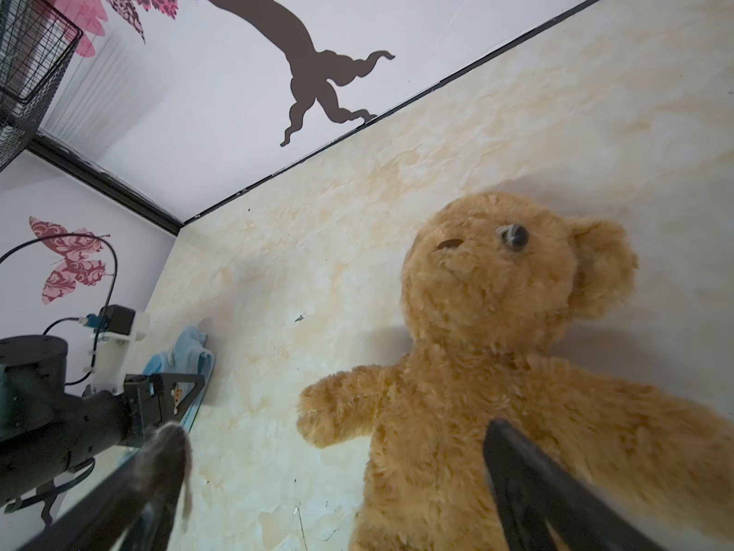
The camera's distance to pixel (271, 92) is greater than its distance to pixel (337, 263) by 4.3 inches.
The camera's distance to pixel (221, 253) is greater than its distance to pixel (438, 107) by 6.9 inches.
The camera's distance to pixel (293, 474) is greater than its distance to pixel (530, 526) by 8.5 inches.
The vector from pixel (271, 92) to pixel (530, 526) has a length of 22.8 inches.
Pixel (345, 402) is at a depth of 8.0 inches.
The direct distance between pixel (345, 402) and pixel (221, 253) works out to 19.0 inches.
